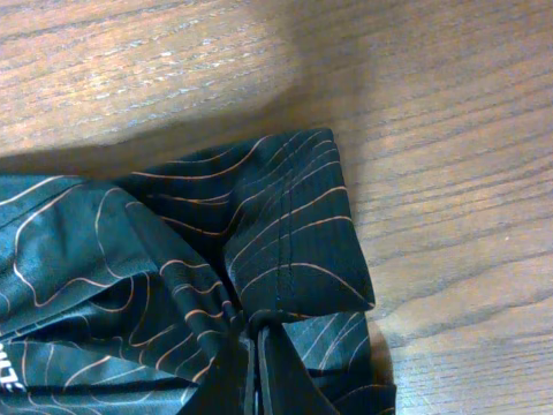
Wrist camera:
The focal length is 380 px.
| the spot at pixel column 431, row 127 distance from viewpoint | 0.170 m |
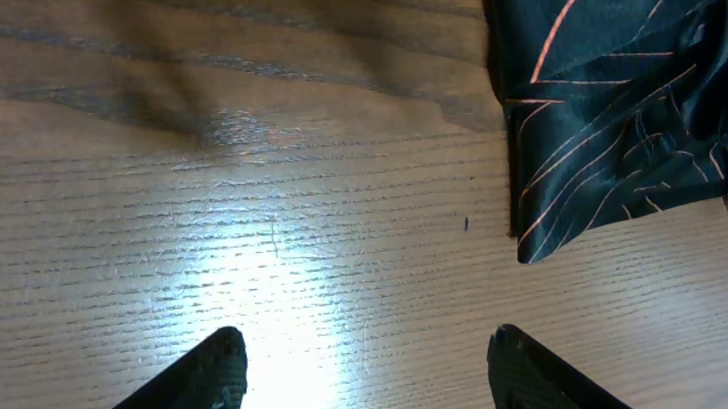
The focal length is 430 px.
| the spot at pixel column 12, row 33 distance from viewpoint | 0.104 m |
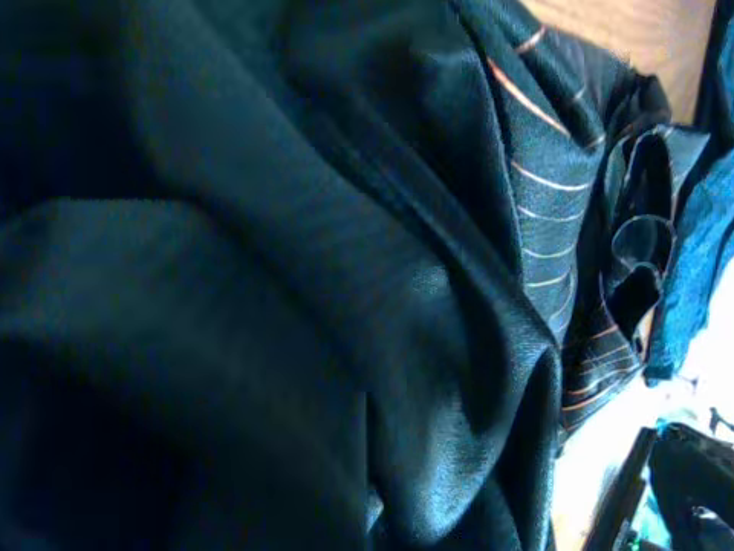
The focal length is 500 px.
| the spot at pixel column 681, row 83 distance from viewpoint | 0.430 m |
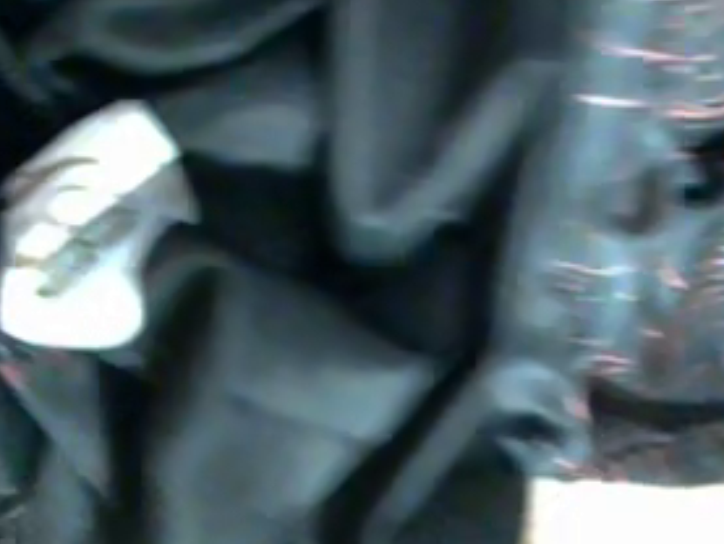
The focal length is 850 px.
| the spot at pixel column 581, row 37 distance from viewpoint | 0.153 m |
